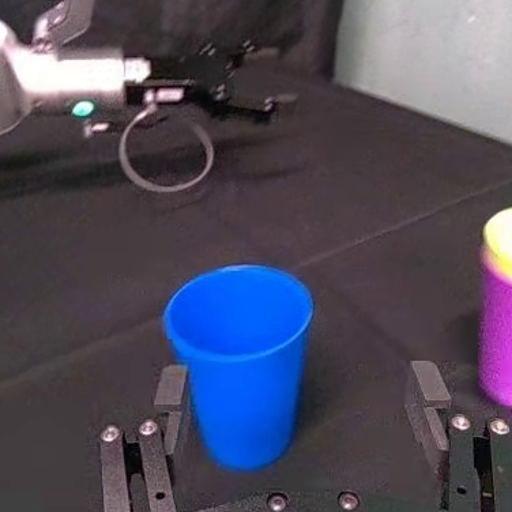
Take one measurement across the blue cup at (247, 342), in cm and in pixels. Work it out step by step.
Real size ≈ 9.3 cm
Edges: (222, 268), (285, 450)
Size in the image = √((285 - 222)² + (450 - 268)²) = 193 px
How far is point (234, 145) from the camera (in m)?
0.624
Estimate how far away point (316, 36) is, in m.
1.016
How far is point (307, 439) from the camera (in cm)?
27.0
